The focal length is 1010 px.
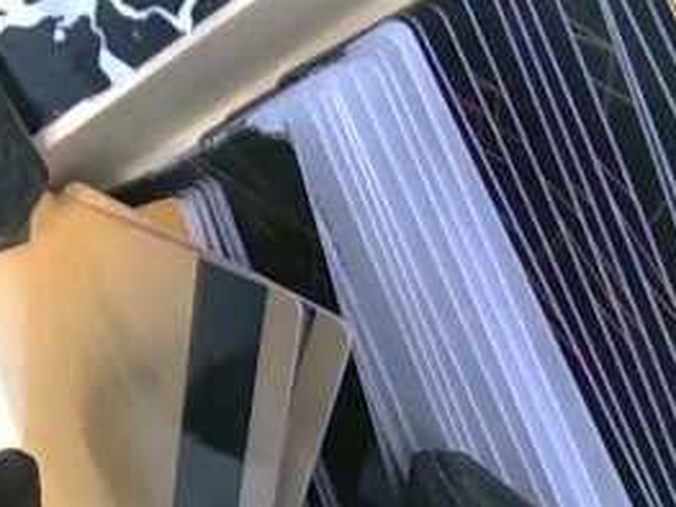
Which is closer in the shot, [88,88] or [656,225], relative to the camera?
[656,225]

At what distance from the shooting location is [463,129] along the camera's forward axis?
0.145m

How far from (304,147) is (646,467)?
66 mm

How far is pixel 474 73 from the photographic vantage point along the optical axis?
0.144 m

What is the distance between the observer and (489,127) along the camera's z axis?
14.4 centimetres

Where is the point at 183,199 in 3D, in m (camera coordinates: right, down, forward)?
(-0.023, -0.008, 0.148)

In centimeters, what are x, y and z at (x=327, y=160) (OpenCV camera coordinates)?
(-0.2, -1.3, 14.7)

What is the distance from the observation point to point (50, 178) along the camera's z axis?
148 millimetres

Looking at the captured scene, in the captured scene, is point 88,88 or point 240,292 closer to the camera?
point 240,292

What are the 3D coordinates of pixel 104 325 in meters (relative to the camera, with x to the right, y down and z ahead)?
(-0.036, 0.011, 0.153)

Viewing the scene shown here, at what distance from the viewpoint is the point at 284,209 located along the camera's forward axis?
147 mm

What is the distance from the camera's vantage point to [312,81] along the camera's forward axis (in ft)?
0.481

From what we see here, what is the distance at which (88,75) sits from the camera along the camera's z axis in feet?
0.606

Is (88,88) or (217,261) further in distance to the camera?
(88,88)

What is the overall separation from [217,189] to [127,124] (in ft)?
0.051

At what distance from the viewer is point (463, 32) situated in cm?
14.4

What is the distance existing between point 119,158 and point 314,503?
6.0 centimetres

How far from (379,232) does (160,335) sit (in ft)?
0.115

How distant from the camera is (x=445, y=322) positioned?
14.7cm

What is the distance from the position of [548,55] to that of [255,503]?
0.248ft
